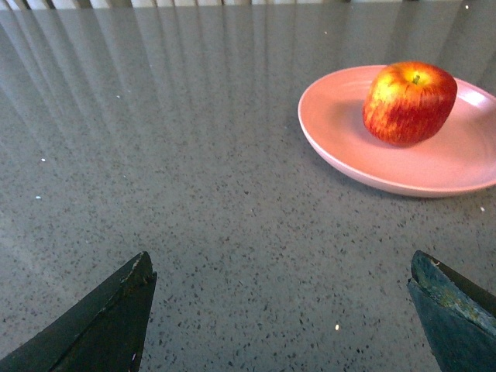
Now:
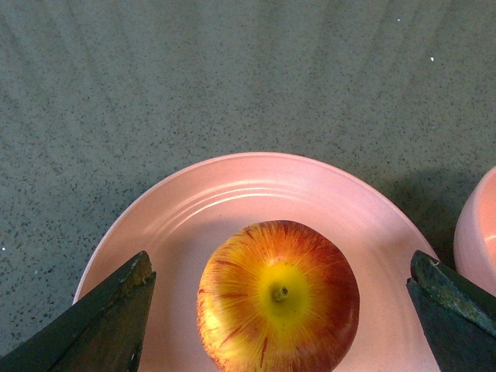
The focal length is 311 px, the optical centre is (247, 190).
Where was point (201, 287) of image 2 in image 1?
[373, 79]
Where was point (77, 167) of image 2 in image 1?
[286, 74]
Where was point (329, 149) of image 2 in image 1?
hidden
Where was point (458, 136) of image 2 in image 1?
out of view
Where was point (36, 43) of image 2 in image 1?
[255, 26]
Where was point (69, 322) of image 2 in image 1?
on the gripper
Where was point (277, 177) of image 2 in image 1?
hidden
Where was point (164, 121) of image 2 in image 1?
[334, 61]
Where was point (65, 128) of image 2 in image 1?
[277, 60]
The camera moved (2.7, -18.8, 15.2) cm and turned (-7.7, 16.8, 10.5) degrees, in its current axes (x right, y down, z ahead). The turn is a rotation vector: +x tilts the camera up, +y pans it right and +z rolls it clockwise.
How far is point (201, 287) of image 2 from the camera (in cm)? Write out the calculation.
Match in image 1: (373, 79)
Lens distortion: small
Corrected for the turn = (373, 79) rotated by (7.7, -16.8, -10.5) degrees = (255, 25)
Disparity in y = 25 − 287 = -262 px
Pixels from centre = 25 − 190 = -165 px
Depth = (focal length × move down − pixels from centre × move ahead) ÷ disparity = (311 × (-18.8) − (-165) × 15.2) ÷ (-262) = (-5846.8 − (-2508)) ÷ (-262) = -3338.8 ÷ (-262) = 12.7 cm
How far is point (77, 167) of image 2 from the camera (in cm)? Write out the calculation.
Match in image 1: (286, 74)
Lens distortion: small
Corrected for the turn = (286, 74) rotated by (7.7, -16.8, -10.5) degrees = (166, 24)
Disparity in y = 24 − 167 = -143 px
Pixels from centre = 24 − 190 = -166 px
Depth = (focal length × move down − pixels from centre × move ahead) ÷ disparity = (311 × (-18.8) − (-166) × 15.2) ÷ (-143) = (-5846.8 − (-2523.2)) ÷ (-143) = -3323.6 ÷ (-143) = 23.2 cm
